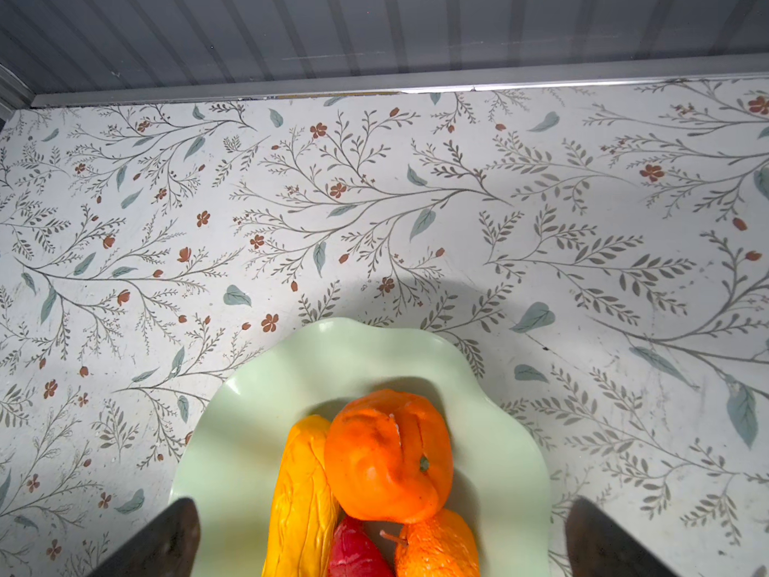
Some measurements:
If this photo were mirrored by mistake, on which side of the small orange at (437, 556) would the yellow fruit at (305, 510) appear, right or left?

Right

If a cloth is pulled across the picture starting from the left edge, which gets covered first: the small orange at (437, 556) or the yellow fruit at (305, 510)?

The yellow fruit

